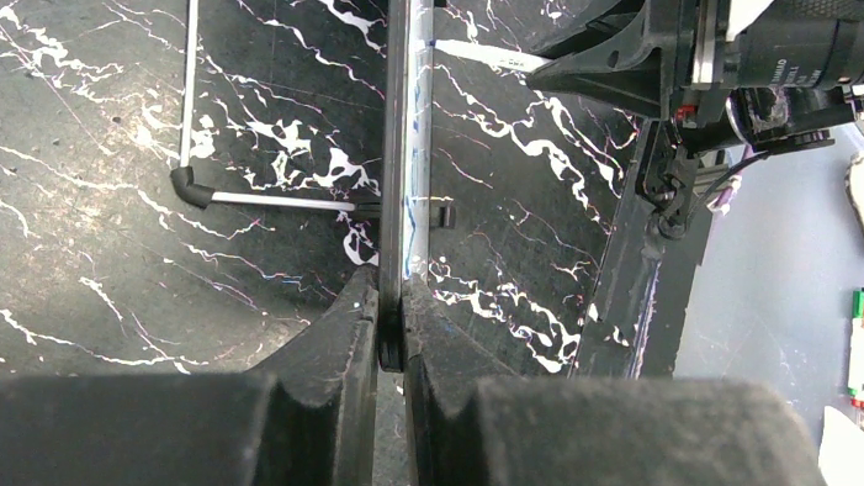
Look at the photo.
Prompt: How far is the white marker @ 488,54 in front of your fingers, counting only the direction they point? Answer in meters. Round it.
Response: 0.19 m.

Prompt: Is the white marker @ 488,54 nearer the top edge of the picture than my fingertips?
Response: Yes.

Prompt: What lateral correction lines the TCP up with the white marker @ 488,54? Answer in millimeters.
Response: Roughly 55 mm right for the white marker @ 488,54.

